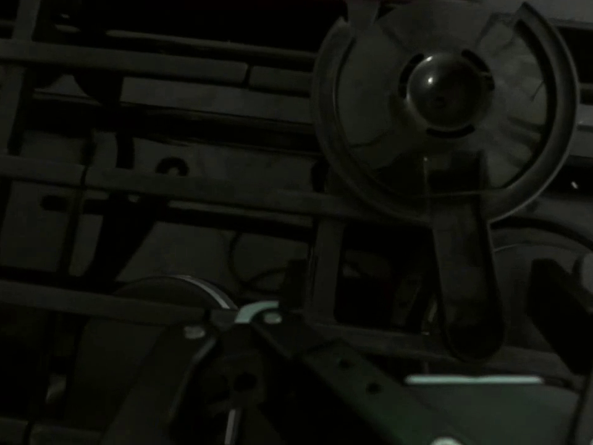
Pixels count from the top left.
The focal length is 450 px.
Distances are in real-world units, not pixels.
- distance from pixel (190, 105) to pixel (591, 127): 195 mm.
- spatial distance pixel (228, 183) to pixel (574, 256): 175 mm.
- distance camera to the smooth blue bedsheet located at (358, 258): Not in the image.
